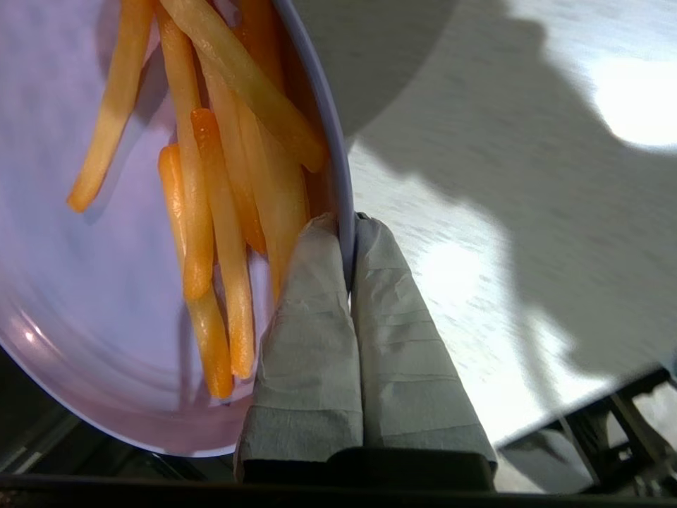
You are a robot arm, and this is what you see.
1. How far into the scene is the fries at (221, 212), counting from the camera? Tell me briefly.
The fries at (221, 212) sits about 144 mm away.
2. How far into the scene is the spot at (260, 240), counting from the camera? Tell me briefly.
The spot at (260, 240) sits about 142 mm away.
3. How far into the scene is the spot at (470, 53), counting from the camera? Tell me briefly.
The spot at (470, 53) sits about 194 mm away.
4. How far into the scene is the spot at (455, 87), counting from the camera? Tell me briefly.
The spot at (455, 87) sits about 202 mm away.
